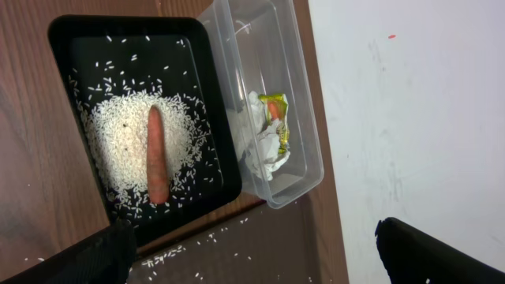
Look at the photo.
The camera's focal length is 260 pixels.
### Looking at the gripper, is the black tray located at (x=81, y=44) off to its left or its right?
left

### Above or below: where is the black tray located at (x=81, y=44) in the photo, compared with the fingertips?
above

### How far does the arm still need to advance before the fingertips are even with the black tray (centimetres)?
about 25.1 centimetres

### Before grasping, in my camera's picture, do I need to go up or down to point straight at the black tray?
up

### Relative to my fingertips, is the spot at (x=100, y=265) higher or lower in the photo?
lower

